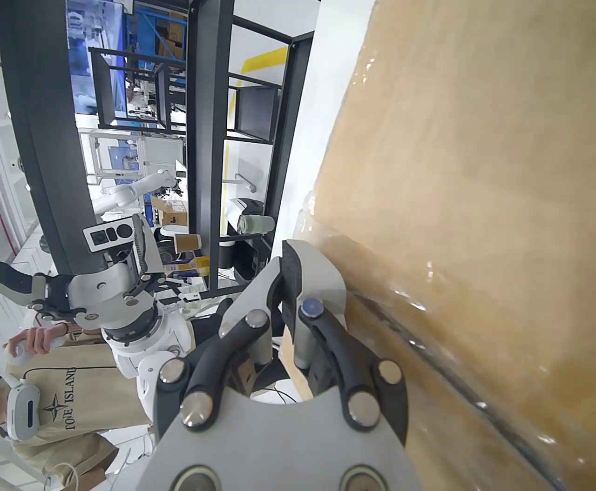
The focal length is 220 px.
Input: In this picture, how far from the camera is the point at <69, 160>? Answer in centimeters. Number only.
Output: 51.3
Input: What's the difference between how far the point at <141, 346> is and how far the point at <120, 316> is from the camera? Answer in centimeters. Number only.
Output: 4.4
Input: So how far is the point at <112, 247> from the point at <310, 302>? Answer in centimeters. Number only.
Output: 30.0
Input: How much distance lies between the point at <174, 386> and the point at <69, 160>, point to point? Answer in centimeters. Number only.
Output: 71.5
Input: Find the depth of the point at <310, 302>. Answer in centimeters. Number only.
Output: 8.0
